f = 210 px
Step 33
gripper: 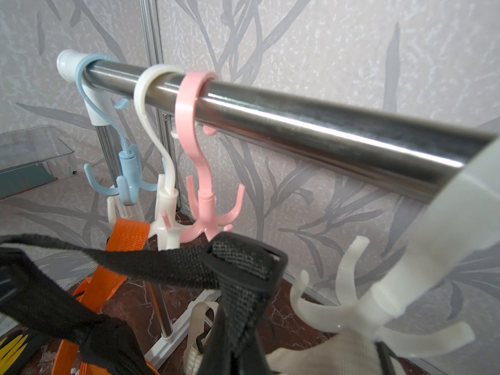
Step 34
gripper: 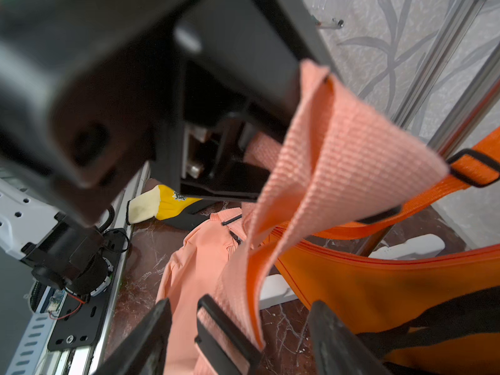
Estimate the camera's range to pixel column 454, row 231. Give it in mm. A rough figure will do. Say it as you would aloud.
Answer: four hundred ninety millimetres
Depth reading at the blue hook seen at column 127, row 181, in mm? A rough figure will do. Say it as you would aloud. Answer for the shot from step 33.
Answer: two hundred seventeen millimetres
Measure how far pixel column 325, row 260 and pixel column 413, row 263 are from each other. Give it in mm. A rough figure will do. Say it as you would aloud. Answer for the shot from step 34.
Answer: eighty millimetres
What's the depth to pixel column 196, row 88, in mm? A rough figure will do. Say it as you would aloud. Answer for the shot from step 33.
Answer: one hundred four millimetres
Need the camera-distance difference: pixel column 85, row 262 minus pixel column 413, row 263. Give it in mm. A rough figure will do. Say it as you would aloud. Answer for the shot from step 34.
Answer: ninety millimetres
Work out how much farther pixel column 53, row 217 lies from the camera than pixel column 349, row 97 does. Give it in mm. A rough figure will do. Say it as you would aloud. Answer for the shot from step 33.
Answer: one hundred eleven millimetres
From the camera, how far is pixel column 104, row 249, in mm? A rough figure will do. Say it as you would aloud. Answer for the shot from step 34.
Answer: three hundred ninety-nine millimetres
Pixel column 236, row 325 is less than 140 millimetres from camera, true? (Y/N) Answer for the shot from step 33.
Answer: Y
